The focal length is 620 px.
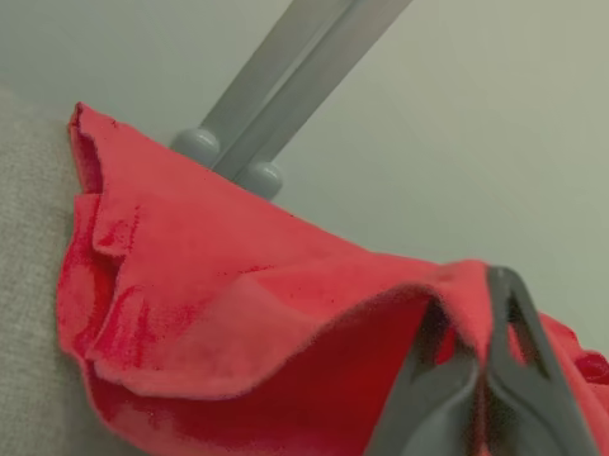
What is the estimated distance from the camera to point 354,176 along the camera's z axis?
0.689 m

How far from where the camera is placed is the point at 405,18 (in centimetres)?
57.7

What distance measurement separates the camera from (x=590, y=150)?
0.668 meters

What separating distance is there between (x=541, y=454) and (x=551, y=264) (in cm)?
77.3

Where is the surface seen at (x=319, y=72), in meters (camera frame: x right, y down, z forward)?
(0.015, -0.145, 0.598)

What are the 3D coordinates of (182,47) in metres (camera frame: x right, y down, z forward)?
(-0.103, -0.159, 0.593)

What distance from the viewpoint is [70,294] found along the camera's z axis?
0.219 meters

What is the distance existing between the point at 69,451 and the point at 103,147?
0.435 ft

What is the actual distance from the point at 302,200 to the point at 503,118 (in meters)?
0.238

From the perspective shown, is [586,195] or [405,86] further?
[586,195]

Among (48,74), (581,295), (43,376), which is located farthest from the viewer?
(581,295)

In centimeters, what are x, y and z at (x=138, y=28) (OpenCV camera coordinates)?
(-13.6, -17.0, 58.2)

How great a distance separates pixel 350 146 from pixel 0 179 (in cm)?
45.3

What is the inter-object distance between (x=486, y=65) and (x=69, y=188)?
0.462 m

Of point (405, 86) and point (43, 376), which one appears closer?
point (43, 376)

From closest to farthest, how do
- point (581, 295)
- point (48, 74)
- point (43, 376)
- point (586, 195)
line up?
1. point (43, 376)
2. point (48, 74)
3. point (586, 195)
4. point (581, 295)

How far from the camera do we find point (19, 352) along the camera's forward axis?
0.648 feet

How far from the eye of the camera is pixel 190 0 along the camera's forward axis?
1.858 ft

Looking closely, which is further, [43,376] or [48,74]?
[48,74]

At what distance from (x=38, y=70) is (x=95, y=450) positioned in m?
0.488

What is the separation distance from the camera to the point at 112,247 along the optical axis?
238 mm

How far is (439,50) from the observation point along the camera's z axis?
0.596m

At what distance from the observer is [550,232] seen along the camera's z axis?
0.744m
